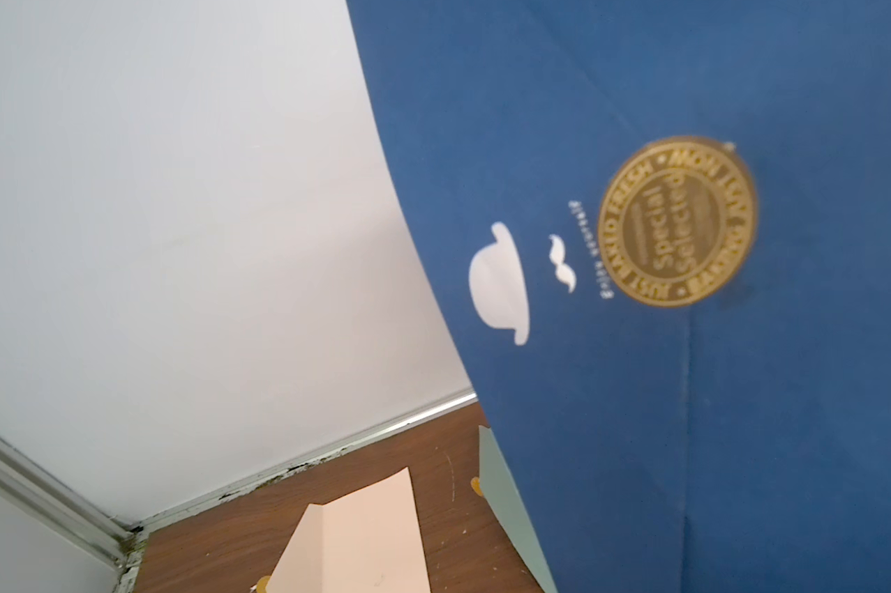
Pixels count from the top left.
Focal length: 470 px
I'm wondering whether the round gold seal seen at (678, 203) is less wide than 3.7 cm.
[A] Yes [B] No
A
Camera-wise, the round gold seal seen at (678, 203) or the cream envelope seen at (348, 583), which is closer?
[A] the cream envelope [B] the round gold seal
B
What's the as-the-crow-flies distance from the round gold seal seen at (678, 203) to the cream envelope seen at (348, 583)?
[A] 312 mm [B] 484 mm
B
